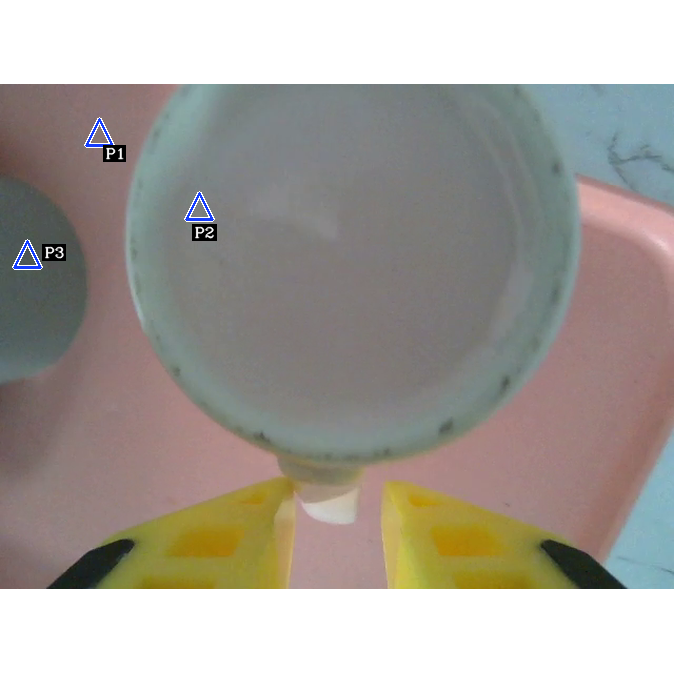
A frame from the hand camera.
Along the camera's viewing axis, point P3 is 0.133 metres out.
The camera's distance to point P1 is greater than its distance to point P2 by 0.071 metres.
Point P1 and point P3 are 0.053 metres apart.
